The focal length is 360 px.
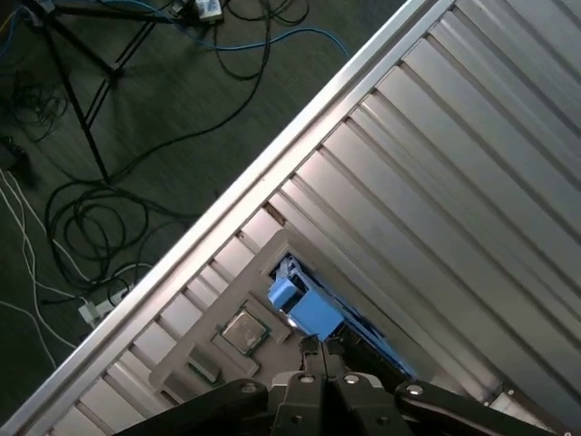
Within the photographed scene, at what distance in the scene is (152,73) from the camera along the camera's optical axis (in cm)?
118.9

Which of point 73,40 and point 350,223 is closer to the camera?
point 350,223

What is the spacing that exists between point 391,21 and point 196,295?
0.342 m

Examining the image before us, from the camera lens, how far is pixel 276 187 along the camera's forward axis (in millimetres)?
365

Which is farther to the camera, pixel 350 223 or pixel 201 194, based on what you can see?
pixel 201 194

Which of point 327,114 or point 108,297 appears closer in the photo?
point 327,114

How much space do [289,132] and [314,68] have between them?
95.1 cm

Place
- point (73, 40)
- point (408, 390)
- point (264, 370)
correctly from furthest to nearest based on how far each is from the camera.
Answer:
point (73, 40) → point (264, 370) → point (408, 390)

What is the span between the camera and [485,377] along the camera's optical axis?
0.371 metres

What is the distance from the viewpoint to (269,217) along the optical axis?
0.363m

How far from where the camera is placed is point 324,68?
3.968 feet

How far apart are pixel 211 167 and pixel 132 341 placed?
0.895 meters

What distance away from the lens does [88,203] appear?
3.918 ft

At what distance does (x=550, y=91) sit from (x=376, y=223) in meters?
0.228

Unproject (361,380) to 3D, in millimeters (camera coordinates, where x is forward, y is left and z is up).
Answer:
(113, -22, -50)

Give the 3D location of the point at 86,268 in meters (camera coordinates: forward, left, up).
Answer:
(1.199, 0.686, -0.154)

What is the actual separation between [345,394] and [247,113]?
118.4 cm

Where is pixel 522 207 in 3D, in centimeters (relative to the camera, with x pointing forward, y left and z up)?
(36.9, -24.1, 1.6)

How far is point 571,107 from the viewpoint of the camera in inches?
14.52

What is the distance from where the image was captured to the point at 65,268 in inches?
47.19

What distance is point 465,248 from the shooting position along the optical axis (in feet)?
1.210

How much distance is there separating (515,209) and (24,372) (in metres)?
1.506

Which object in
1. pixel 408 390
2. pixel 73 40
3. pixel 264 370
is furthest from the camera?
pixel 73 40
